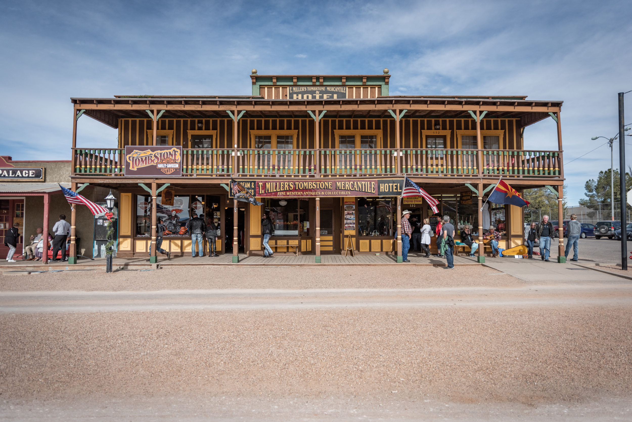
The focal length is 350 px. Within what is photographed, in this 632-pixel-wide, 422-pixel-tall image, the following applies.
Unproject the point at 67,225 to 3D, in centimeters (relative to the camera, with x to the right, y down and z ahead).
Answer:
(-957, 55, 1368)

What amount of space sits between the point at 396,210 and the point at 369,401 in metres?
12.3

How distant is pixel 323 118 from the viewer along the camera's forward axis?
49.5 feet

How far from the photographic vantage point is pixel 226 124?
49.8 feet

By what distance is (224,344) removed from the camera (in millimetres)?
5008

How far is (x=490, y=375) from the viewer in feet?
13.3

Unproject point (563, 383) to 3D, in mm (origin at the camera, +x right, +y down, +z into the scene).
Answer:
(2692, 1877, 3855)

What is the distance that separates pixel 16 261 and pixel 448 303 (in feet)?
52.9

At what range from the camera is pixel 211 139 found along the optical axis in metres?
15.4

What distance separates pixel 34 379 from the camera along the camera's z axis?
3.96m

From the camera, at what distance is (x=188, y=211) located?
15.3 metres

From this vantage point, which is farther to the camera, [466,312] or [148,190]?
[148,190]

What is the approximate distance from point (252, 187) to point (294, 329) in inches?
323

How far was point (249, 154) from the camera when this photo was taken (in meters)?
15.1

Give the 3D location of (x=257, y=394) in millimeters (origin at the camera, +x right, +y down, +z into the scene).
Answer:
(-606, 1898, 3674)

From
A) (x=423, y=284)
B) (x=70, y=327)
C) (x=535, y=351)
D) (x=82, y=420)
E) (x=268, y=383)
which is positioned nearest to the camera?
(x=82, y=420)

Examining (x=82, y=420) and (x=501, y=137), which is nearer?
(x=82, y=420)

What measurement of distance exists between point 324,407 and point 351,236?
39.1 ft

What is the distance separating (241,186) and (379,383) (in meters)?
10.1

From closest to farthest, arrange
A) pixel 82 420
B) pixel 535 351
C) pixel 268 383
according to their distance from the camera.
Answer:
pixel 82 420 → pixel 268 383 → pixel 535 351

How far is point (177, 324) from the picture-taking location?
596cm

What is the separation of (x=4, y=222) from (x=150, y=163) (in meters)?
8.42

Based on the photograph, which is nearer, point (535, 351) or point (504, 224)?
point (535, 351)
